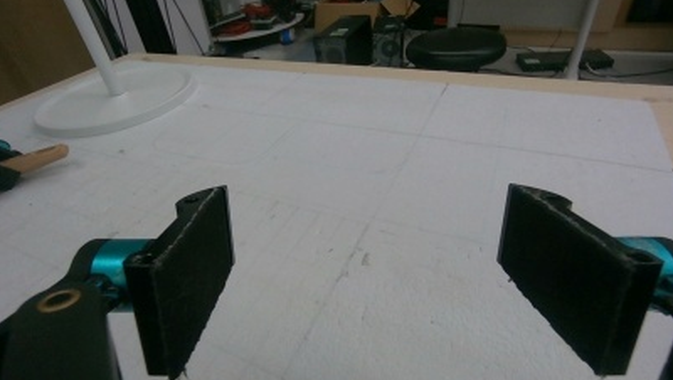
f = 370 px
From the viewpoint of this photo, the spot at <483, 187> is 28.7 cm away.
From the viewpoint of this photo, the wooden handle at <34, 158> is 34.7 cm away.
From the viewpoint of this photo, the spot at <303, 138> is 37.4 cm away.
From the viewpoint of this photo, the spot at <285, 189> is 30.8 cm away.
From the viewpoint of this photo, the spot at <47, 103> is 50.1 cm away.
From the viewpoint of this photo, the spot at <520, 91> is 41.1 cm away.
